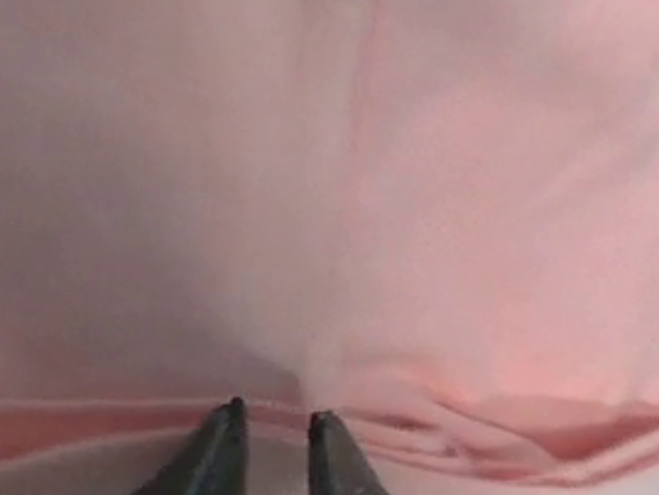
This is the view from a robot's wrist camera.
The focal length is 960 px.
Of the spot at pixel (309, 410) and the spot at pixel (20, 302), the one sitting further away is the spot at pixel (309, 410).
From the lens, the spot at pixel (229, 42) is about 14.1 centimetres away.
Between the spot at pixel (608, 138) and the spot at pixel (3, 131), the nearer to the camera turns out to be the spot at pixel (3, 131).
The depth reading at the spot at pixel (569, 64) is 17.4 centimetres.
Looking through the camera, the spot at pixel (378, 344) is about 17.2 centimetres away.
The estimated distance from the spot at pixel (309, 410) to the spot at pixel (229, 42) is 6.6 centimetres.
